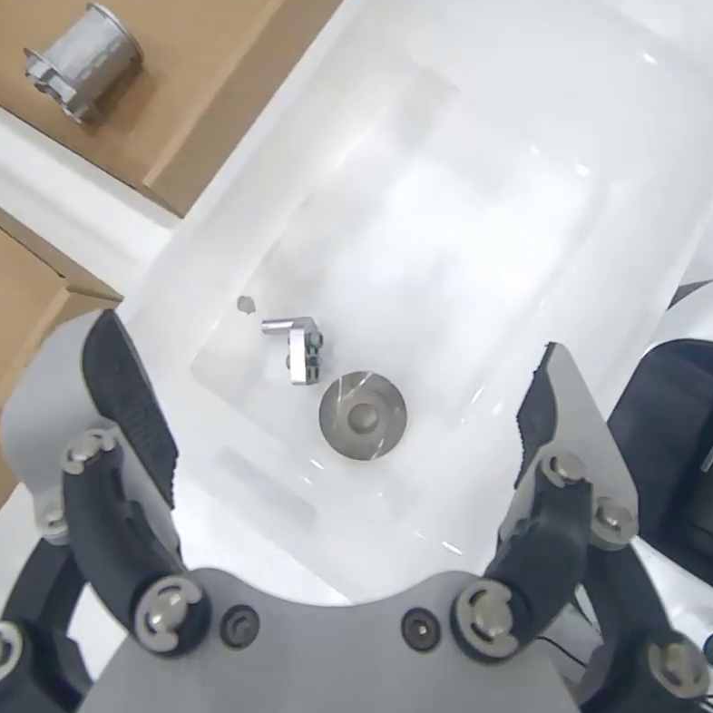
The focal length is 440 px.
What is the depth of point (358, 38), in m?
0.297
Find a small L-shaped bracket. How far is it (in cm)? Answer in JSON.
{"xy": [299, 352], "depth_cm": 26.5}
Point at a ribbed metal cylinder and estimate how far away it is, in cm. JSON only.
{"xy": [84, 62], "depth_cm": 25.7}
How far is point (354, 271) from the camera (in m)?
0.290
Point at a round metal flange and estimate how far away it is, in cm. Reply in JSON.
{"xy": [363, 416], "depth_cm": 27.0}
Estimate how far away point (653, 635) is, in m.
0.064
